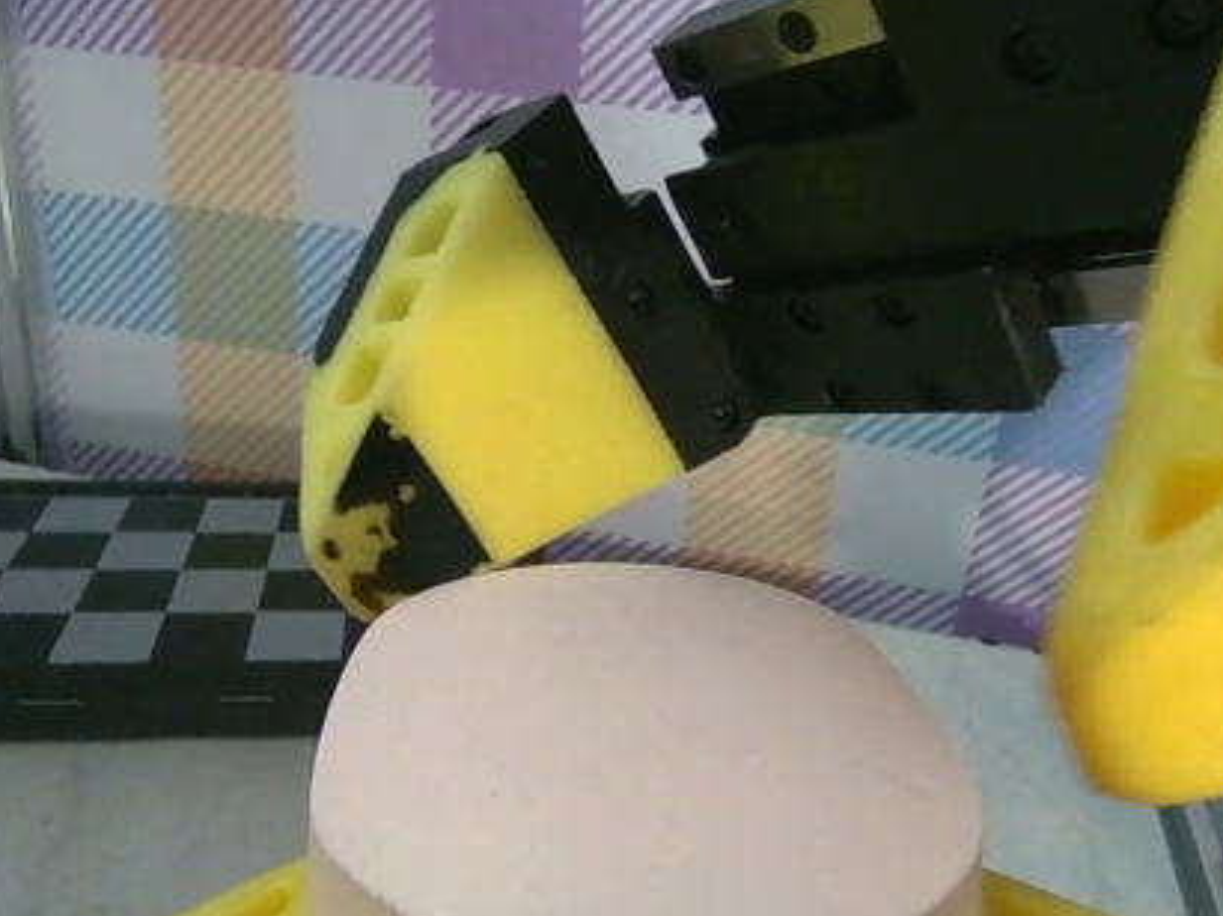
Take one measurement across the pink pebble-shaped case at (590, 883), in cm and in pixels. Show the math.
Physical size ~ 3.4 cm
Edge pixels: (310, 883), (980, 883)
Size in the image = 980 - 310 = 670 px
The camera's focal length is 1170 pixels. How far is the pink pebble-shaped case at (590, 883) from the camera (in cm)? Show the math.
Depth = focal length * physical size / size in the image = 1170 * 3.4 / 670 = 5.9 cm
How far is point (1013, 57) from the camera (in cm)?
13.1
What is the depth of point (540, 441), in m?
0.162
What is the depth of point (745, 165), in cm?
16.8
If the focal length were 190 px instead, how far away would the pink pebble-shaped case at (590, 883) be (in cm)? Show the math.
Depth = focal length * physical size / size in the image = 190 * 3.4 / 670 = 1.0 cm
